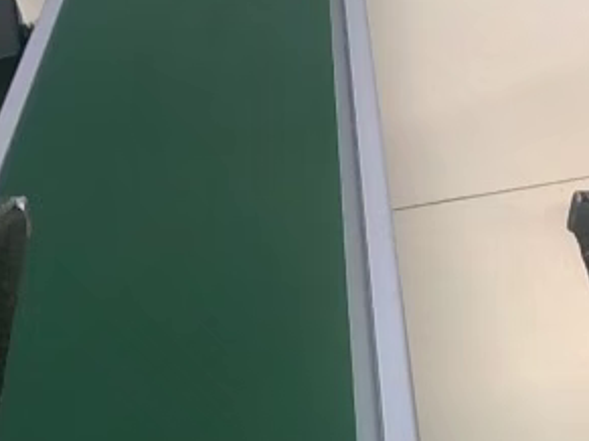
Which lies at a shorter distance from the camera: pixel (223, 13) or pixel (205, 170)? pixel (205, 170)
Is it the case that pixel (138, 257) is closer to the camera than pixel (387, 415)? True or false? false
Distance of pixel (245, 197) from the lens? 18.8 cm
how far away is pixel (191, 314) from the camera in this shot 16.7 cm
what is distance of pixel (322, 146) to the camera 19.7 cm
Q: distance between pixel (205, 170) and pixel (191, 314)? 4.2 cm
